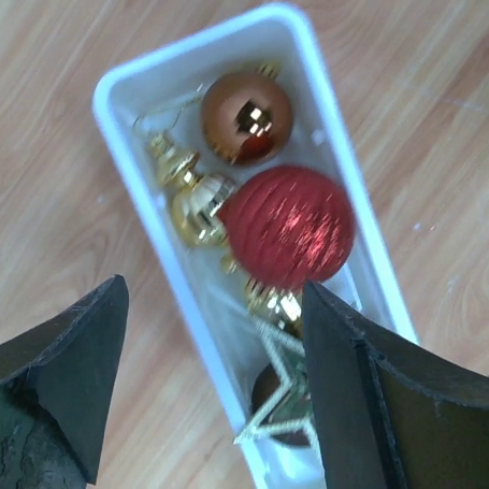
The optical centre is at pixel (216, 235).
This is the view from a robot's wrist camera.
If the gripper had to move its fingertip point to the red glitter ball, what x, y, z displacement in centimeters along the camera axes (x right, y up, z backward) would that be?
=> (3.0, 2.6, -4.4)
